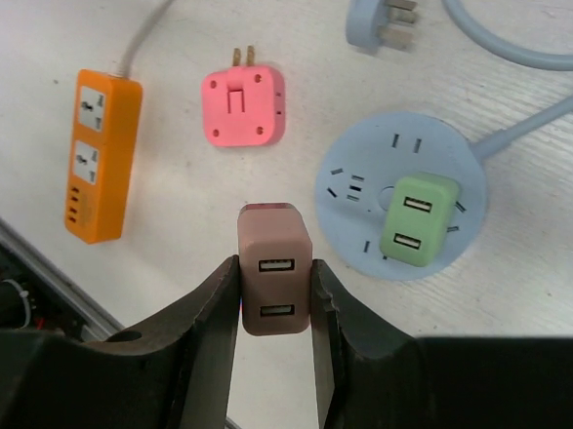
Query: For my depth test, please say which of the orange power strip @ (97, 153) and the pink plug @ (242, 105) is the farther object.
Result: orange power strip
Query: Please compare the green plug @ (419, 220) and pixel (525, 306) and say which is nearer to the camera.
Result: green plug @ (419, 220)
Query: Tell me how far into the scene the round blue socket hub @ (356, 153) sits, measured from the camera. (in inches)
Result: 9.1
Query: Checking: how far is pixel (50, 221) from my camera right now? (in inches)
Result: 18.0
